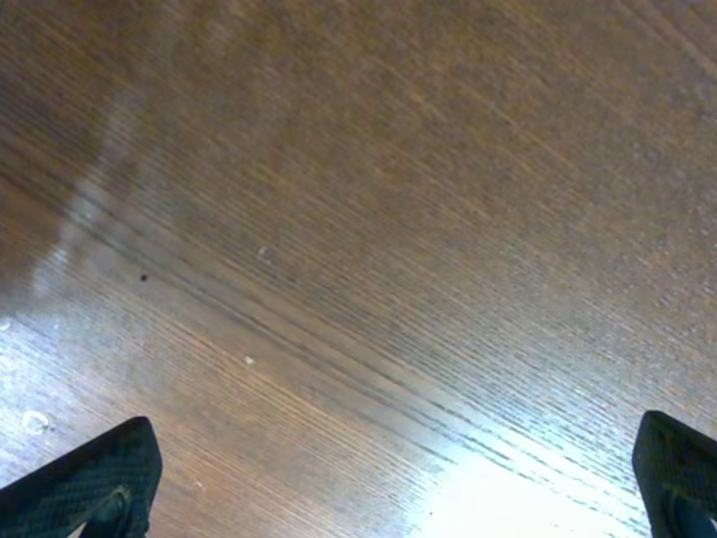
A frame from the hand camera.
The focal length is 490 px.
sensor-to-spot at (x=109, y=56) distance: 171mm
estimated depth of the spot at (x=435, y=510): 208mm
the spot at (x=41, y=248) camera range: 199mm
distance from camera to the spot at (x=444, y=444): 197mm
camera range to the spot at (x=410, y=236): 172mm
